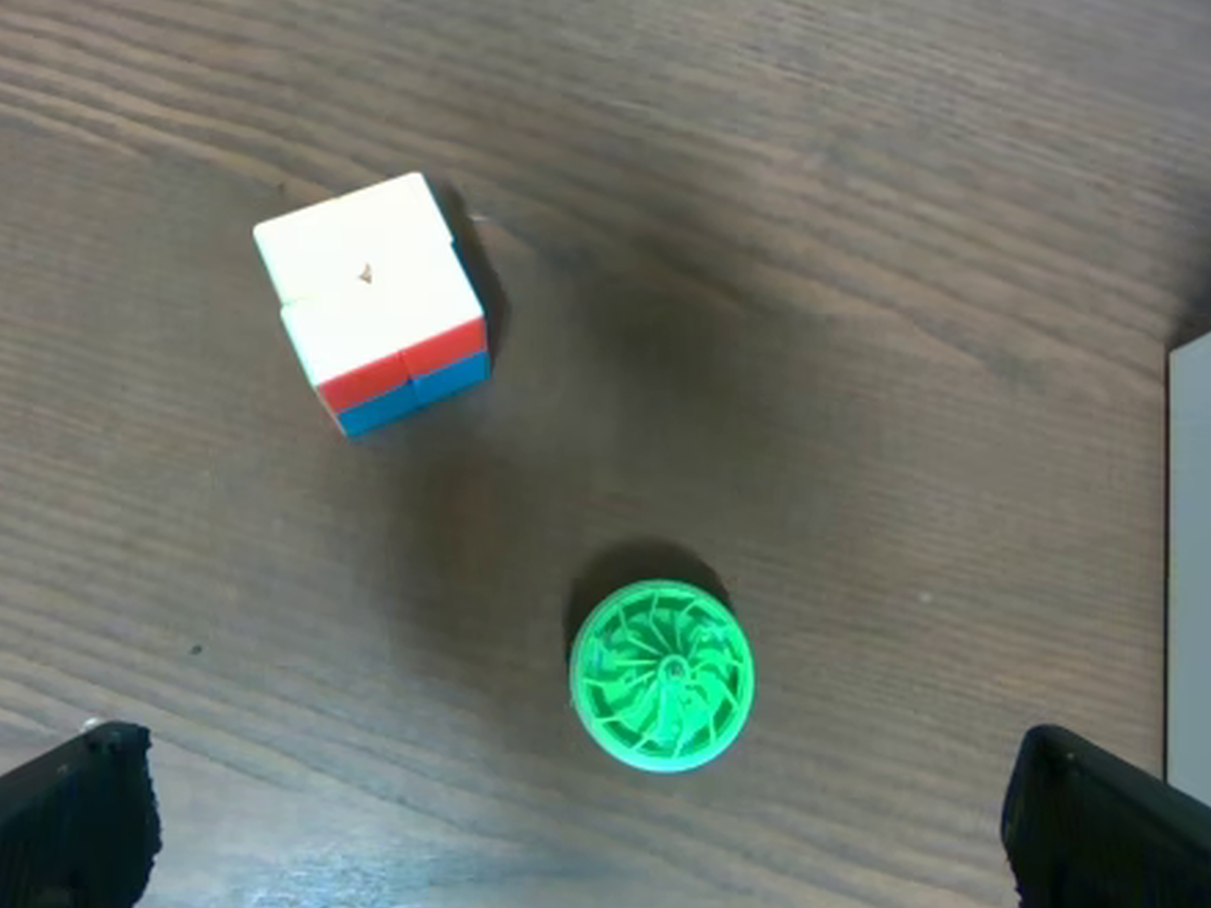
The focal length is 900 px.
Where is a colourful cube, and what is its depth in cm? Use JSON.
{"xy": [381, 309], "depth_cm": 23.6}
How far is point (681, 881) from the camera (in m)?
0.256
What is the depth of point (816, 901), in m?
0.259
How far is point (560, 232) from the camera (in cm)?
30.6
